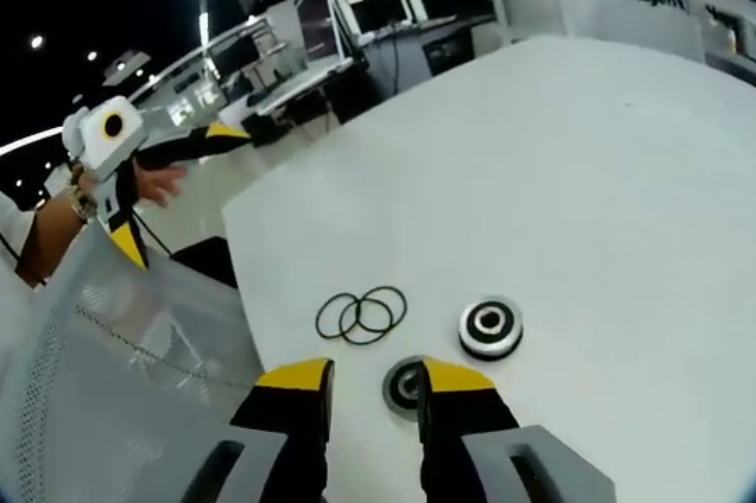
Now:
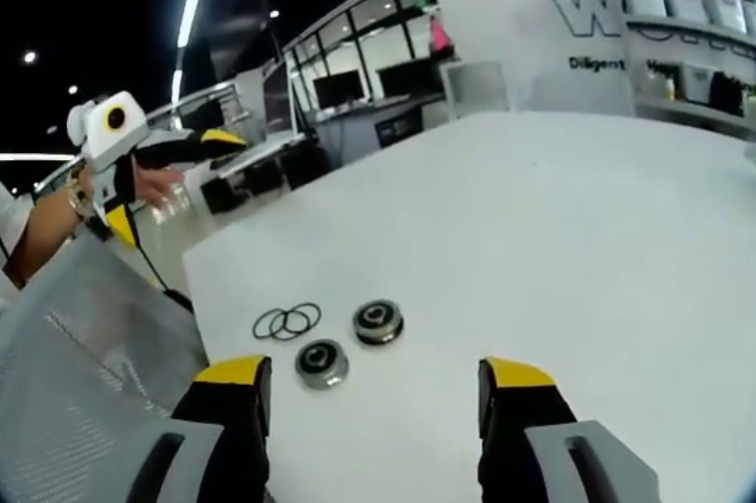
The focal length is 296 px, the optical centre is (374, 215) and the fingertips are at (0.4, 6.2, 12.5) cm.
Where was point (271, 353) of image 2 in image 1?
[341, 358]
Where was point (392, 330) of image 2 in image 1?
[511, 343]
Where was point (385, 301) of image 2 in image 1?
[500, 299]
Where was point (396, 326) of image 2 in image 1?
[516, 337]
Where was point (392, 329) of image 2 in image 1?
[512, 341]
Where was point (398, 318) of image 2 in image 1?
[518, 326]
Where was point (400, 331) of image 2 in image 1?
[519, 341]
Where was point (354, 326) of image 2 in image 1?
[462, 335]
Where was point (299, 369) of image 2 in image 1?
[389, 401]
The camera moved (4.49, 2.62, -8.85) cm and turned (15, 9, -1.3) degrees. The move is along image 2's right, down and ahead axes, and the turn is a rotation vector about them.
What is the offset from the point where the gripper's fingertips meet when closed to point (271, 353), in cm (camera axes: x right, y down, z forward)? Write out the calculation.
Match in image 1: (341, 358)
Lens distortion: noticeable, but triangulation still works here
Without the rotation = (341, 358) rotated by (-15, -9, 1.3) degrees = (276, 477)
Shift in y = 477 - 353 = 124 px
Pixels from centre = 477 - 215 = 262 px
Depth = (focal length * move down - pixels from centre * move ahead) / shift = (296 * 2.62 - 262 * (-8.85)) / 124 = (775.52 - (-2318.7)) / 124 = 3094.22 / 124 = 25.0 cm
Right of the camera ≈ -10.0 cm
Down from the camera ≈ 13.3 cm
Offset = (right, down, depth) - fingertips = (-10.0, 13.3, 25.0) - (0.4, 6.2, 12.5) = (-10.4, 7.1, 12.5) cm
Between the fingers? no
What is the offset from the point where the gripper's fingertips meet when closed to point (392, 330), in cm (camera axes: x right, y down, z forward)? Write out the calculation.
Match in image 1: (511, 343)
Lens distortion: too large to triangulate
Depth by eye ≈ 23.1 cm
Right of the camera ≈ 1.5 cm
Down from the camera ≈ 9.6 cm
Offset = (right, down, depth) - fingertips = (1.5, 9.6, 23.1) - (0.4, 6.2, 12.5) = (1.1, 3.4, 10.6) cm
Between the fingers? no
